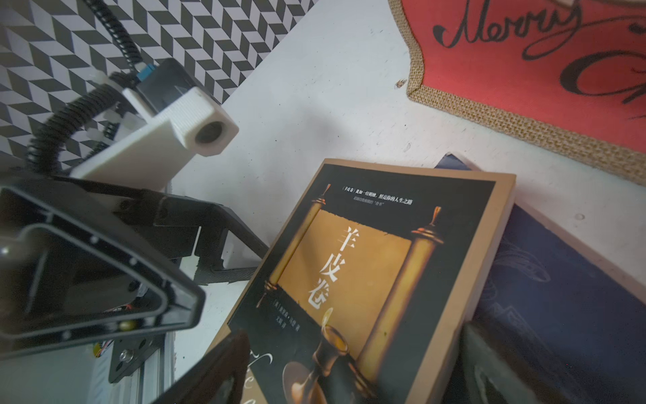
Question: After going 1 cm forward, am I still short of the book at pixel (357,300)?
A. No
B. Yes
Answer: B

